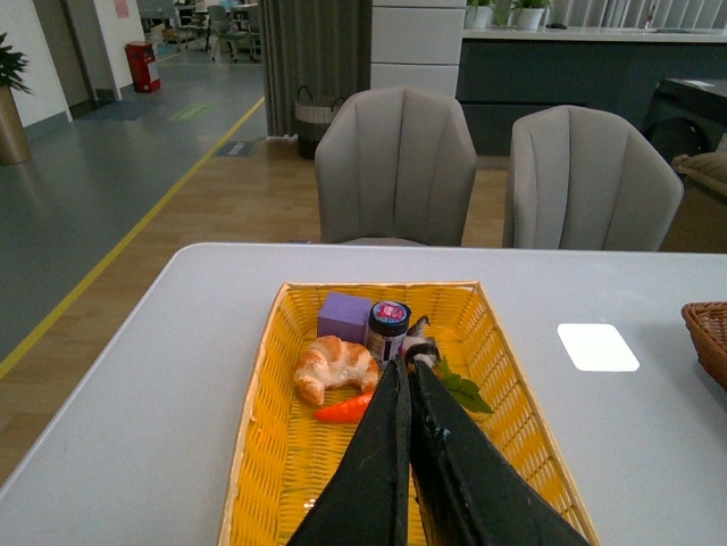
Point to the flat yellow tray-basket.
(274, 456)
